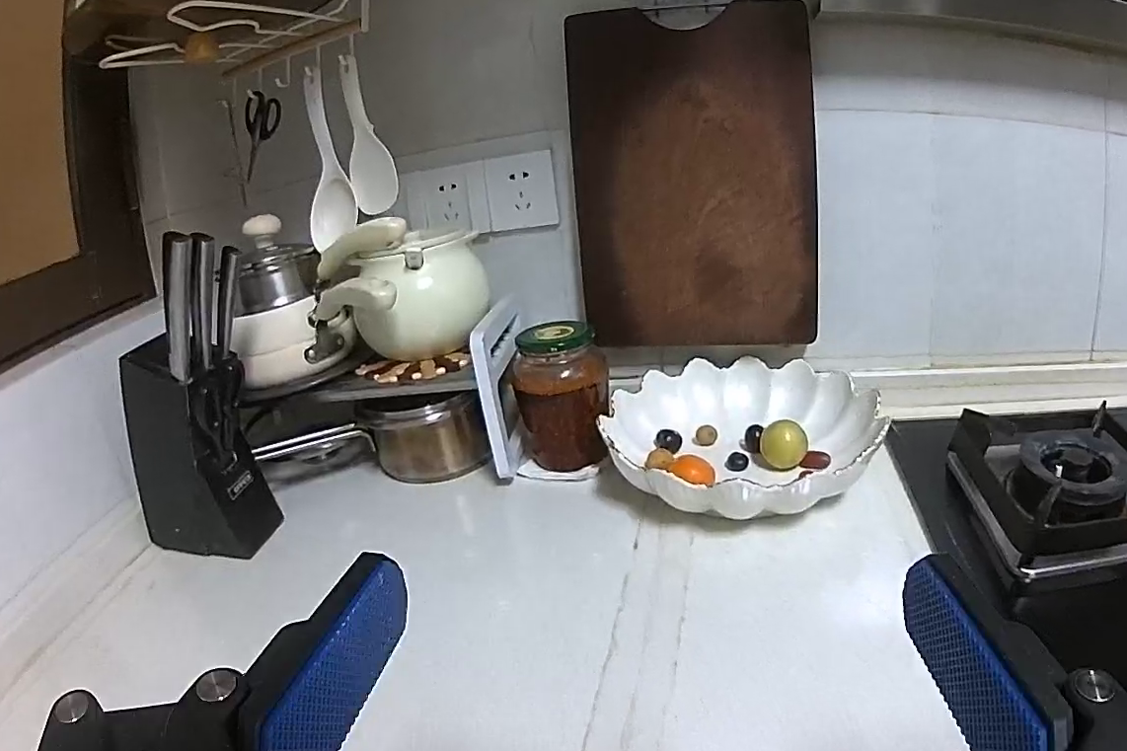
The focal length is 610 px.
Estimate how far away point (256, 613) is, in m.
0.431
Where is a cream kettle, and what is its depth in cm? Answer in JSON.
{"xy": [420, 300], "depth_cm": 58.3}
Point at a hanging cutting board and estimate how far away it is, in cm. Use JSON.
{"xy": [690, 177], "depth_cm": 62.8}
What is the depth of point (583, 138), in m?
0.624
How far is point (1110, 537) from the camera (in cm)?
37.7
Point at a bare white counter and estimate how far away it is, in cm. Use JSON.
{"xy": [485, 602], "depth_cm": 45.5}
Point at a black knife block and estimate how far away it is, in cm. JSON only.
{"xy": [198, 444], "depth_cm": 45.5}
